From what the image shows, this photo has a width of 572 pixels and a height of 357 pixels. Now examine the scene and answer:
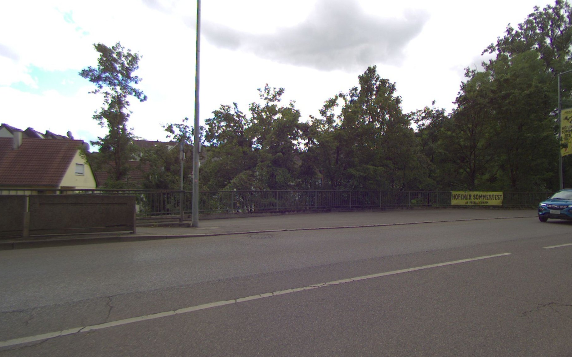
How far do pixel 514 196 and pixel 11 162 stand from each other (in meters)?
46.2

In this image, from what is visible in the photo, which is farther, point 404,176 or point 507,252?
point 404,176

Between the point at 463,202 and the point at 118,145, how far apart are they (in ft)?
72.6

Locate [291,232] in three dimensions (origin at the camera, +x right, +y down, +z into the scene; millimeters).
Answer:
(156, 1474, 8563)

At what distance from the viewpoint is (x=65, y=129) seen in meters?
34.6

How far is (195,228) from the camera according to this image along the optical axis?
29.5ft

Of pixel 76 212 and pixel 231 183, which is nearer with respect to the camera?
pixel 76 212

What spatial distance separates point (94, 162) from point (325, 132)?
12760 millimetres

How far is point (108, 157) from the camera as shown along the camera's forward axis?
1555 cm

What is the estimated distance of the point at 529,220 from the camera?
12883 mm

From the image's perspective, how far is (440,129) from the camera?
83.2 feet

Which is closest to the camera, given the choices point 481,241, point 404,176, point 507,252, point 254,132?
point 507,252

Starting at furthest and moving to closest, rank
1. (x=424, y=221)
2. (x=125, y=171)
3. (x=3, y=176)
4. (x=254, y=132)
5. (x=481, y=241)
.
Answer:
1. (x=3, y=176)
2. (x=254, y=132)
3. (x=125, y=171)
4. (x=424, y=221)
5. (x=481, y=241)

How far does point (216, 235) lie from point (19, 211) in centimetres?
422

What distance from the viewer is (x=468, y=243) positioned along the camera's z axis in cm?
764

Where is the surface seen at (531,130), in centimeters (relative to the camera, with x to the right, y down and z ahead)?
(1931, -362, 2367)

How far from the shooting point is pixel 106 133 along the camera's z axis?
15.6 metres

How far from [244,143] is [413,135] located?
45.5ft

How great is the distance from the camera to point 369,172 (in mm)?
19485

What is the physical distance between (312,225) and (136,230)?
5.07 metres

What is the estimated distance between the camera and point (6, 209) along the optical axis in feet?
21.6

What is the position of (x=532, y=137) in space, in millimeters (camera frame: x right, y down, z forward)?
(17894, -2839, 21800)
